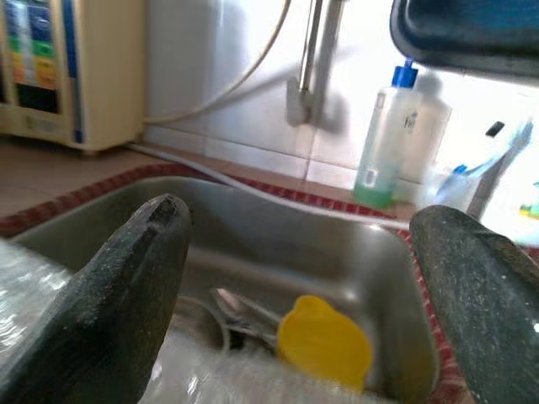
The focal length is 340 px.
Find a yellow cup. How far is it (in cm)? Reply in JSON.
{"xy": [318, 340], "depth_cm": 40.3}
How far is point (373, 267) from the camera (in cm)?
48.7
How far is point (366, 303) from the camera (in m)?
0.49
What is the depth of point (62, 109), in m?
0.46
